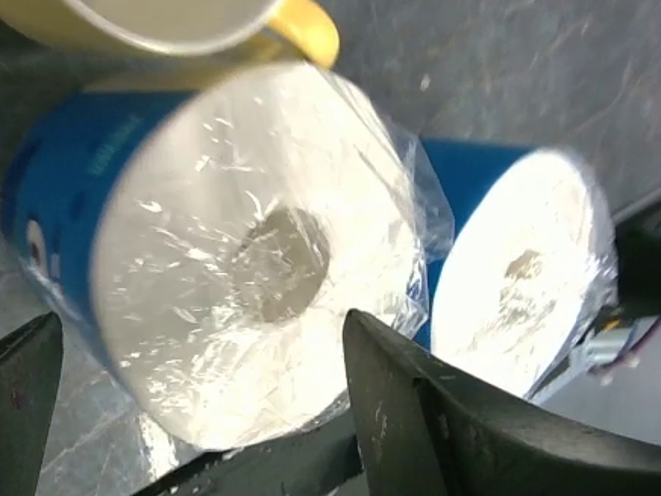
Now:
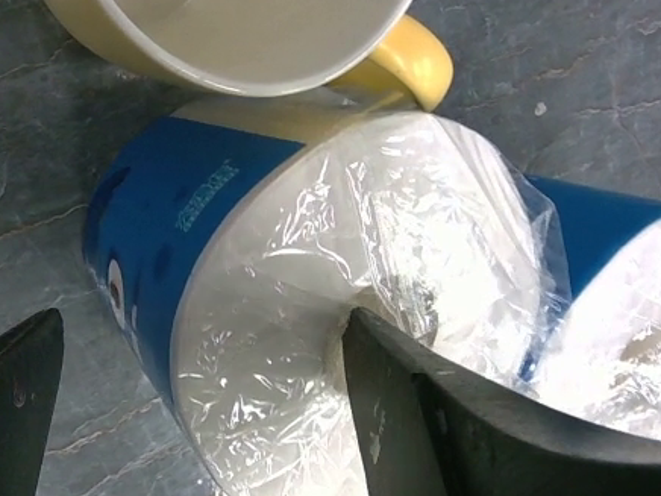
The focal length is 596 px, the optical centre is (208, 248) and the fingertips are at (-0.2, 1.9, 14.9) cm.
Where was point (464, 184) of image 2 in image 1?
[345, 124]
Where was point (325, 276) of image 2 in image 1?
[226, 207]
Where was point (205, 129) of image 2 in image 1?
[111, 97]
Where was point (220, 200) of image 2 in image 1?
[127, 145]
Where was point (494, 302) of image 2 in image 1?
[380, 231]
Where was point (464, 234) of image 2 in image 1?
[347, 169]
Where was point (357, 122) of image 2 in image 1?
[249, 70]
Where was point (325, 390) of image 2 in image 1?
[240, 319]
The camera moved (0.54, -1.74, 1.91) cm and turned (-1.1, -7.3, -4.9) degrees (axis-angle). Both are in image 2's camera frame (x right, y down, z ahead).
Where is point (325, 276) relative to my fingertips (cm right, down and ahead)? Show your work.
Match in image 1: (226, 207)
Lens distortion: small
Without the rotation = (226, 207) rotated by (1.1, 7.3, 4.9) degrees = (307, 200)
Shift in y = 200 - 276 = -76 px
Pixels from centre = 200 - 248 = -48 px
Depth = (focal length * move down - pixels from centre * move ahead) / shift = (596 * (-1.74) - (-48) * 1.91) / (-76) = (-1037.04 - (-91.68)) / (-76) = -945.36 / (-76) = 12.4 cm
Right of the camera = (x - centre x) * depth / focal length = (325 - 208) * 12.4 / 596 = 2.4 cm
Down from the camera = (y - centre y) * depth / focal length = (276 - 248) * 12.4 / 596 = 0.6 cm
From the fingertips = (right, down, depth) - fingertips = (2.4, 0.6, 12.4) - (-0.2, 1.9, 14.9) = (2.6, -1.3, -2.5) cm
Between the fingers? no
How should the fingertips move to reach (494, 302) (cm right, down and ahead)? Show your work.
Match in image 1: (380, 231)
Lens distortion: small
Without the rotation = (380, 231) rotated by (1.1, 7.3, 4.9) degrees = (467, 237)
Shift in y = 237 - 302 = -65 px
Pixels from centre = 237 - 248 = -11 px
Depth = (focal length * move down - pixels from centre * move ahead) / shift = (596 * (-1.74) - (-11) * 1.91) / (-65) = (-1037.04 - (-21.01)) / (-65) = -1016.03 / (-65) = 15.6 cm
Right of the camera = (x - centre x) * depth / focal length = (494 - 208) * 15.6 / 596 = 7.5 cm
Down from the camera = (y - centre y) * depth / focal length = (302 - 248) * 15.6 / 596 = 1.4 cm
From the fingertips = (right, down, depth) - fingertips = (7.5, 1.4, 15.6) - (-0.2, 1.9, 14.9) = (7.7, -0.5, 0.7) cm
Between the fingers? no
